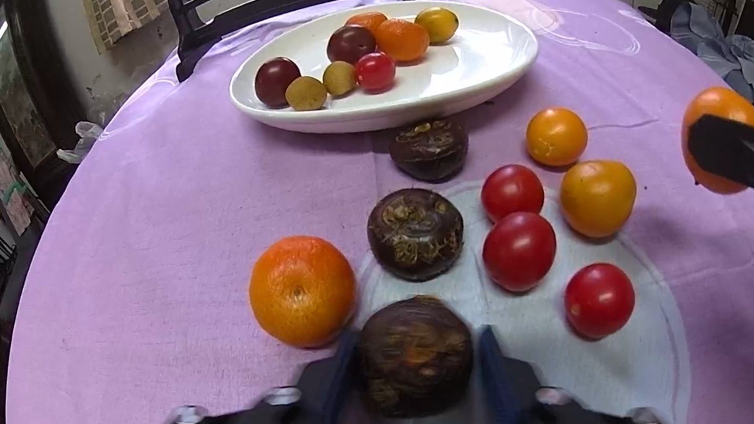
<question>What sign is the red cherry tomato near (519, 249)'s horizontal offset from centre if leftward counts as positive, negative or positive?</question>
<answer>Negative.</answer>
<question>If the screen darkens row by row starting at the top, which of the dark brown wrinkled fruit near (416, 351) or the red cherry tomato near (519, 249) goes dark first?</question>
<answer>The red cherry tomato.</answer>
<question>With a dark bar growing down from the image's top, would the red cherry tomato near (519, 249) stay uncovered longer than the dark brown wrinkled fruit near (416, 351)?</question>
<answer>No.</answer>
